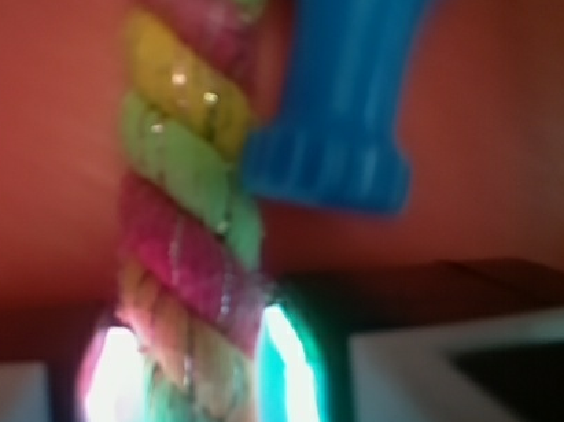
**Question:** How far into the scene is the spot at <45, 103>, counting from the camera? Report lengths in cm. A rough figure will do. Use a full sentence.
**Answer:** In camera coordinates, the spot at <45, 103> has a depth of 6 cm.

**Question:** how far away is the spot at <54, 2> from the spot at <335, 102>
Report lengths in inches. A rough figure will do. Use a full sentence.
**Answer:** The distance separating the spot at <335, 102> and the spot at <54, 2> is roughly 2 in.

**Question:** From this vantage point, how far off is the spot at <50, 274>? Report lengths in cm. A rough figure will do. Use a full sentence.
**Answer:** The spot at <50, 274> has a depth from the camera of 6 cm.

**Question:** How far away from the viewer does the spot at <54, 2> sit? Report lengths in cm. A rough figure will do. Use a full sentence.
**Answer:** From the lens, the spot at <54, 2> is about 6 cm away.

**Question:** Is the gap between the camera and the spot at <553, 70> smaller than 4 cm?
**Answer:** Nope.

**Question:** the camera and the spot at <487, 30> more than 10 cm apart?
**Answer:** Nope.

